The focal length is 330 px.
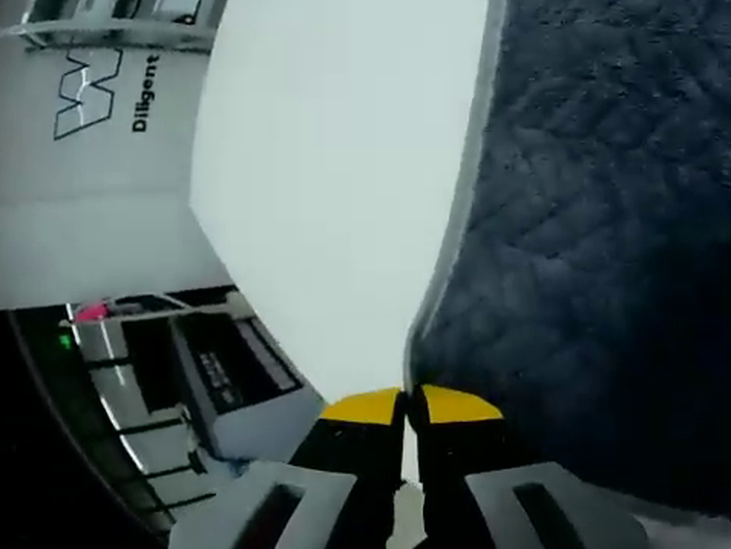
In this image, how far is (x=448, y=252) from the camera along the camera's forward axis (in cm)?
15.1

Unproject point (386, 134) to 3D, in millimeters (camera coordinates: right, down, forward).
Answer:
(11, -83, 181)

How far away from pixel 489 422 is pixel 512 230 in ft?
0.264

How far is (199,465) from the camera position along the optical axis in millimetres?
1573

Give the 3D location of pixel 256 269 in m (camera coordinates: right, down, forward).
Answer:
(-0.125, -0.004, 0.360)

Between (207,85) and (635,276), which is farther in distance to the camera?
(207,85)

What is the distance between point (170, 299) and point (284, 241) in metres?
2.306

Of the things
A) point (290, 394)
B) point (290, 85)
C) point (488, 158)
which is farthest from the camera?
point (290, 394)

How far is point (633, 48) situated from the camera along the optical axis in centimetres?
6.7

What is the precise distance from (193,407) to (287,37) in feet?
6.233

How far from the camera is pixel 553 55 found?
9.4 cm

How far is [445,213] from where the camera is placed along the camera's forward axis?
15.6 centimetres

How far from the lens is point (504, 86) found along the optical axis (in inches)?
4.52

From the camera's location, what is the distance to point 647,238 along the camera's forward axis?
8.1cm

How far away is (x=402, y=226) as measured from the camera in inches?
7.12

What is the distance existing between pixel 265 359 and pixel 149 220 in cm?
129.0

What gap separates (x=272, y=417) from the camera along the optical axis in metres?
1.655

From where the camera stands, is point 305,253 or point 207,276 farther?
point 207,276

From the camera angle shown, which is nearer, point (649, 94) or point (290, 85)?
point (649, 94)

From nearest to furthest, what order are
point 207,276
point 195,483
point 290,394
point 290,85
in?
point 290,85, point 290,394, point 207,276, point 195,483

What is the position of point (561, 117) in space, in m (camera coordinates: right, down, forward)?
(0.076, -0.061, 0.100)

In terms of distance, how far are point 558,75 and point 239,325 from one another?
91.31 inches

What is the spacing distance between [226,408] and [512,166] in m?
1.819
